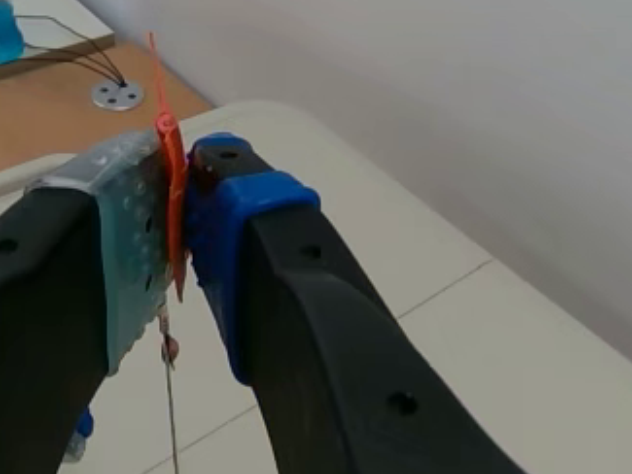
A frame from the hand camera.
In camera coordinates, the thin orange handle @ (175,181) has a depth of 12.2 cm.
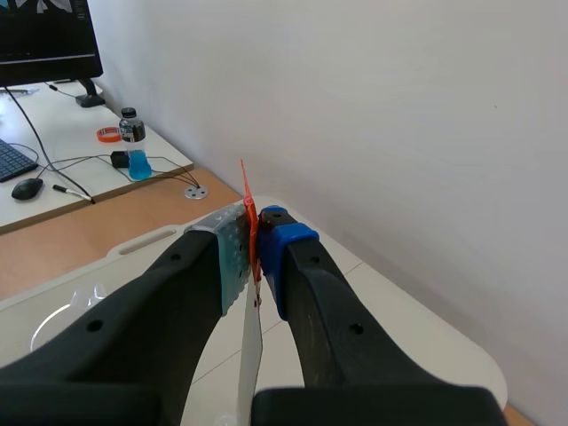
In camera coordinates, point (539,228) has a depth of 50.8 cm.
